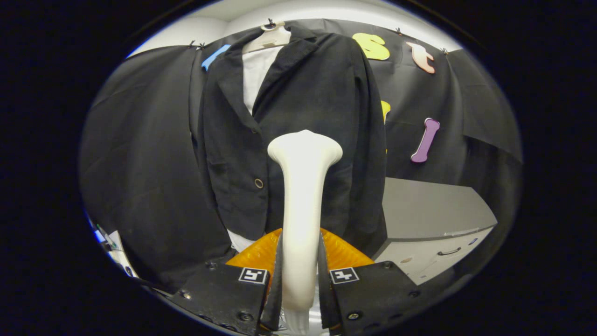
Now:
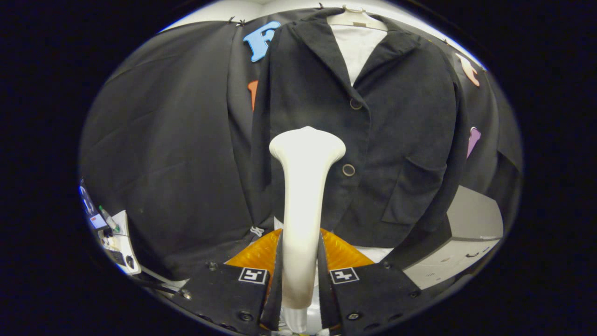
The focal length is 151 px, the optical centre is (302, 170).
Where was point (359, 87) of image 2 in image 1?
[256, 113]
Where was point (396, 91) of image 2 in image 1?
[284, 108]
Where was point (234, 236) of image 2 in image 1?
[217, 253]
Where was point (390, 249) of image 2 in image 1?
hidden
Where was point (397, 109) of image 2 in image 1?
[284, 125]
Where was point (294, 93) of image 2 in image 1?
[216, 126]
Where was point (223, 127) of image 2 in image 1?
[189, 152]
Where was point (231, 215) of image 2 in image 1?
[209, 233]
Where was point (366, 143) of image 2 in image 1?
[262, 160]
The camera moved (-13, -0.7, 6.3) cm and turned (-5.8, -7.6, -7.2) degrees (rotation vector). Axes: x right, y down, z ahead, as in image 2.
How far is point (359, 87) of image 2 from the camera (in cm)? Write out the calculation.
In image 1: (256, 113)
Lens distortion: too large to triangulate
Estimated depth ≈ 19.6 cm
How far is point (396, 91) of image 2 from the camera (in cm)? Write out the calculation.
In image 1: (284, 108)
Lens distortion: too large to triangulate
Estimated depth ≈ 16.8 cm
